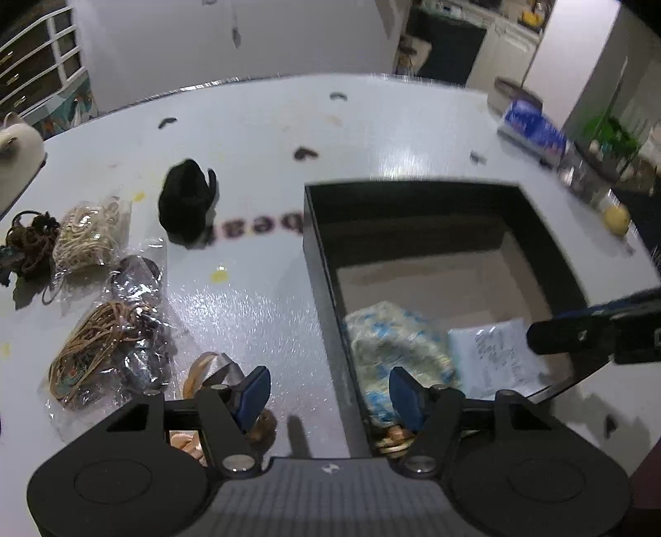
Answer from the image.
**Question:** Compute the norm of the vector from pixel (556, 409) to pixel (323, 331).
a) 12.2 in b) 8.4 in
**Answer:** b) 8.4 in

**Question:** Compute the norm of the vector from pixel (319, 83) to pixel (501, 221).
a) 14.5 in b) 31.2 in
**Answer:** a) 14.5 in

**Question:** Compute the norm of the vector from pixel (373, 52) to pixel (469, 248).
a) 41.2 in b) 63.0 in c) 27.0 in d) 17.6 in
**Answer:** a) 41.2 in

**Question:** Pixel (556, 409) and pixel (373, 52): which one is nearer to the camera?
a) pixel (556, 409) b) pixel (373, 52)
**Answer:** a) pixel (556, 409)

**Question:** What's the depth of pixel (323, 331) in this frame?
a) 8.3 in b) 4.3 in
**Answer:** a) 8.3 in

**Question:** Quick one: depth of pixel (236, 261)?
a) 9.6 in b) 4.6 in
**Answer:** a) 9.6 in

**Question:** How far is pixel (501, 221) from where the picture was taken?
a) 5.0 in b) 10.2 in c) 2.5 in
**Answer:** b) 10.2 in

